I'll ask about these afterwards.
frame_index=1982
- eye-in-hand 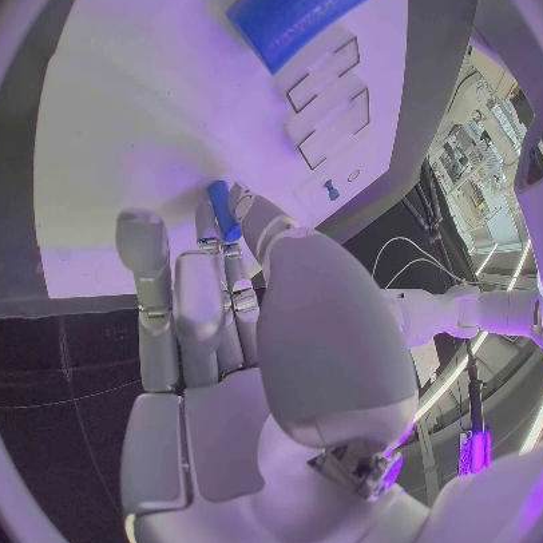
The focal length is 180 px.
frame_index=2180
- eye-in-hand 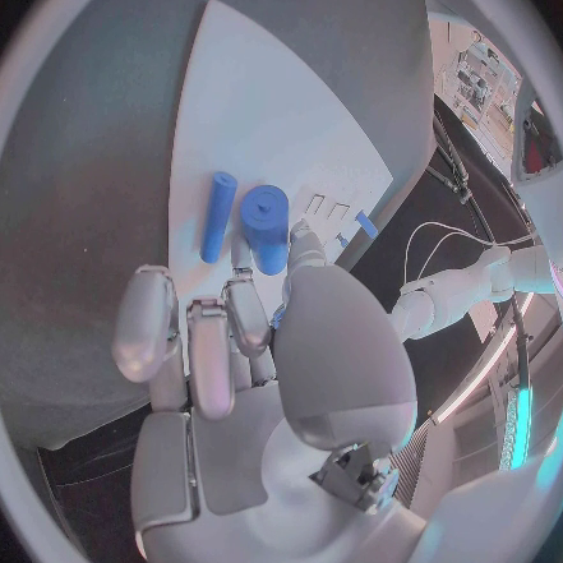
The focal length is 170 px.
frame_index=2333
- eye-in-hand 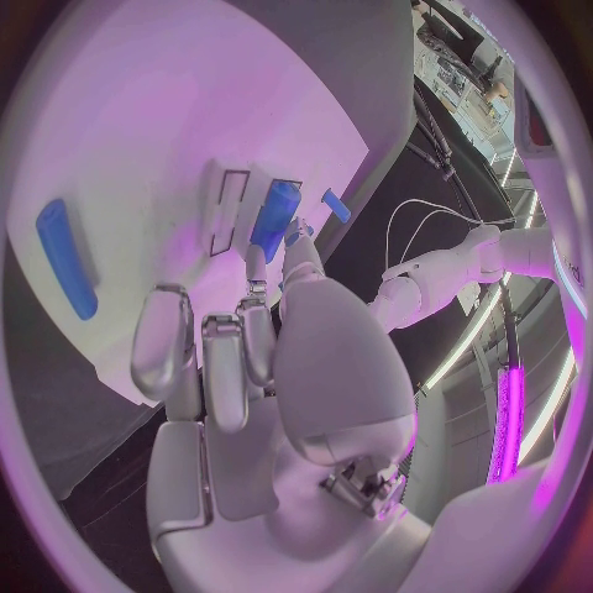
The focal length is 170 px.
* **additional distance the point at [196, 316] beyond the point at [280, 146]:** 6.1 cm.
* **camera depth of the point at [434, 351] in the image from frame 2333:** 82.9 cm.
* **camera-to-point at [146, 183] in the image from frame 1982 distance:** 9.8 cm.
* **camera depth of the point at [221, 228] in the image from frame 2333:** 10.3 cm.
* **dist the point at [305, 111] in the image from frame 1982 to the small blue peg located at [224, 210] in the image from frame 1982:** 8.1 cm.
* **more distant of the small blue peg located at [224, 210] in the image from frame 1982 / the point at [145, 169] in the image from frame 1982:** The small blue peg located at [224, 210] in the image from frame 1982.
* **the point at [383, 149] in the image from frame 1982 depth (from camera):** 20.5 cm.
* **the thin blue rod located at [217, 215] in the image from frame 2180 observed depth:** 9.1 cm.
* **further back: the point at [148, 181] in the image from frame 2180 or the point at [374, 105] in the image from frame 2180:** The point at [374, 105] in the image from frame 2180.
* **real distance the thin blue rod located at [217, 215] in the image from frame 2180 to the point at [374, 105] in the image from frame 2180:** 16.9 cm.
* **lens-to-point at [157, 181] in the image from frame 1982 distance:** 10.2 cm.
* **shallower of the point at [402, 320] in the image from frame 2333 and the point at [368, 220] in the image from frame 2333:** The point at [402, 320] in the image from frame 2333.
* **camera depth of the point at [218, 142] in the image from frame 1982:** 10.6 cm.
